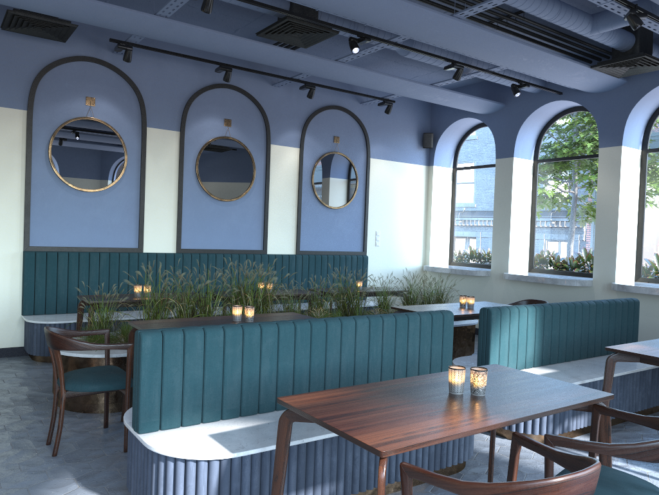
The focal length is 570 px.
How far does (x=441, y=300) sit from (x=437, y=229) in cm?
283

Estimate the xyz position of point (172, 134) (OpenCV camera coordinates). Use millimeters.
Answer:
(-1970, -1414, 7147)

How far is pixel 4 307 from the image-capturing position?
616 centimetres

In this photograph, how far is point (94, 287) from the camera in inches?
260

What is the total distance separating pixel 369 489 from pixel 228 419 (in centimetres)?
86

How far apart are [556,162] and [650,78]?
1787 mm

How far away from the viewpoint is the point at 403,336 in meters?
3.76

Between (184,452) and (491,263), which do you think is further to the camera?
(491,263)

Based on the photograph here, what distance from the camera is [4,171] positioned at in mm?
6115

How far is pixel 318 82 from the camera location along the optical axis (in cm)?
837

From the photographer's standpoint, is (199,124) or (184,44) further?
(199,124)

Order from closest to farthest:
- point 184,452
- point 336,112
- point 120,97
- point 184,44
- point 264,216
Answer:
point 184,452 < point 184,44 < point 120,97 < point 264,216 < point 336,112

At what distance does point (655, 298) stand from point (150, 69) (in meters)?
6.60

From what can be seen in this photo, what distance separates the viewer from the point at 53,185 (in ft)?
21.0

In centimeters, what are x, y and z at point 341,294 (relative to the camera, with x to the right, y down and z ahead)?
(13, 52, 624)

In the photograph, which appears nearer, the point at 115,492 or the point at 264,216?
the point at 115,492

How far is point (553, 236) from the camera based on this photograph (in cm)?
831

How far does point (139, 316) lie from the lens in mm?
6443

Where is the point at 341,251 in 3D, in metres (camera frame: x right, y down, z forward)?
(0.18, 0.06, 8.70)

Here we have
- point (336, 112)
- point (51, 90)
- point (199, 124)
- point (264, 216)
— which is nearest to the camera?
point (51, 90)

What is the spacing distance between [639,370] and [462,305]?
1.75 metres

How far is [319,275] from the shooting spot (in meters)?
8.42

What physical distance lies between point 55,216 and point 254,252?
2.54m
